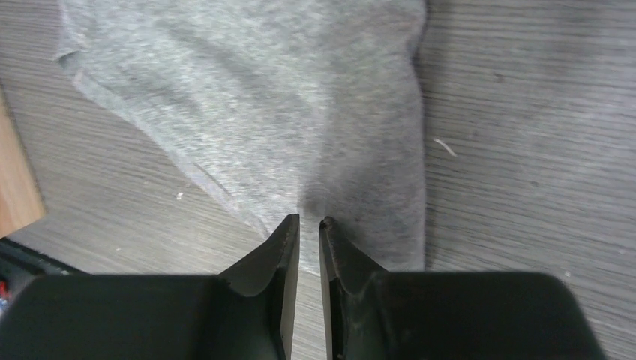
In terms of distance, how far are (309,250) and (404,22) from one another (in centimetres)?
11.4

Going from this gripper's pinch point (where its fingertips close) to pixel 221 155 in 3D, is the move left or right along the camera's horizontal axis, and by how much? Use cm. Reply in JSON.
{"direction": "left", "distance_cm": 4.3}

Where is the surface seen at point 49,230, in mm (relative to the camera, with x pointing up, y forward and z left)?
(-41, 282, 233)

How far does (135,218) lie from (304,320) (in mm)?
135

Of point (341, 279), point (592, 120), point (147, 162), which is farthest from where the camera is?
point (147, 162)

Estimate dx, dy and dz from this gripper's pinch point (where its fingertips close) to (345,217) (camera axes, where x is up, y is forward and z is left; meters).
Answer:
(0.003, 0.002, -0.018)

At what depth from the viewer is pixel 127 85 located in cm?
16.4

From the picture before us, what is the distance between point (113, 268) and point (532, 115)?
304 mm

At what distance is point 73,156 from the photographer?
22.0 cm

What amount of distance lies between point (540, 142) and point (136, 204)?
8.89 inches

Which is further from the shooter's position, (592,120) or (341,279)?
(592,120)

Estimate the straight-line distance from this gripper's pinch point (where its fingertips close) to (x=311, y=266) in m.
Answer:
0.038

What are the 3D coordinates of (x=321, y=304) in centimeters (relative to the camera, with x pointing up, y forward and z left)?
(-7.1, 19.1, -0.4)

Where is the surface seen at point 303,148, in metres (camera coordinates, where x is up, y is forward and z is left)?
(0.016, 0.143, 0.005)

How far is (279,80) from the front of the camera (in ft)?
0.439

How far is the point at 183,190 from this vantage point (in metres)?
0.192

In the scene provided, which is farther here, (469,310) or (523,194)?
(523,194)

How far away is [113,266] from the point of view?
266 millimetres

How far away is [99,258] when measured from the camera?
0.269 metres

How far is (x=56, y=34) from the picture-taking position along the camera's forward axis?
6.91 inches

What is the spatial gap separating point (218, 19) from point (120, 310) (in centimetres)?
12.8

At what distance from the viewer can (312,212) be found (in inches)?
6.22

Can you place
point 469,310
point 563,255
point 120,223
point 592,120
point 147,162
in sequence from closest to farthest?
point 469,310 → point 592,120 → point 563,255 → point 147,162 → point 120,223

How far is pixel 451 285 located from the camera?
0.111 feet

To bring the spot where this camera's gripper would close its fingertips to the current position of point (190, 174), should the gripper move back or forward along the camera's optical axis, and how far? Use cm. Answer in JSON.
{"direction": "forward", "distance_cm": 3.1}

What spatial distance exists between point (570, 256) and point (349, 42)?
118mm

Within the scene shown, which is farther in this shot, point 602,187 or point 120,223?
point 120,223
